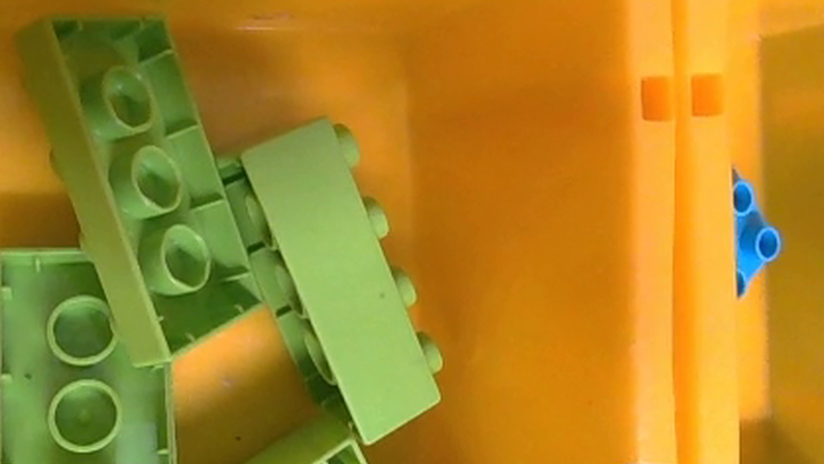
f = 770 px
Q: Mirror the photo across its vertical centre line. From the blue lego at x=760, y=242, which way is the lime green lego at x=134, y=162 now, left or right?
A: Right
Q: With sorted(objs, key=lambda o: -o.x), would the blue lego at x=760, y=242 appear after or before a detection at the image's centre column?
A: Before
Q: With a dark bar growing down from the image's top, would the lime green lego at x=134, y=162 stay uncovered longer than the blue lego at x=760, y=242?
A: No
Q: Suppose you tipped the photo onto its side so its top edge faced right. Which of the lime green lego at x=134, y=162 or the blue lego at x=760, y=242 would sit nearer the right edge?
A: The lime green lego
